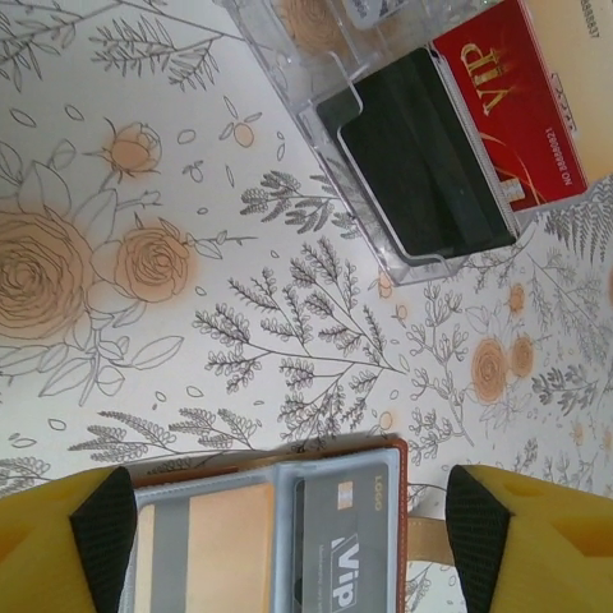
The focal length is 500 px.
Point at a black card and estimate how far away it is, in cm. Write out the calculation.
Position in the image: (423, 158)
Opposite edges: (371, 75), (461, 255)
Size in the image = √((461 − 371)² + (255 − 75)²) = 201 px
True size ≈ 8.8 cm
Depth = focal length × true size ÷ size in the image = 500 × 8.8 ÷ 201 = 21.9 cm
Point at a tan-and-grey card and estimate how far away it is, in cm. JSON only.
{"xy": [206, 551], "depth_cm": 17.2}
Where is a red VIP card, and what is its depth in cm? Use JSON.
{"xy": [512, 104], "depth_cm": 19.7}
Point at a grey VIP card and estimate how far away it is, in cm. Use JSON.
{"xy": [359, 551], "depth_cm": 21.5}
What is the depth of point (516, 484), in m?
0.080
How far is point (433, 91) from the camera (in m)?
0.190
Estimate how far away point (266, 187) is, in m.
0.204
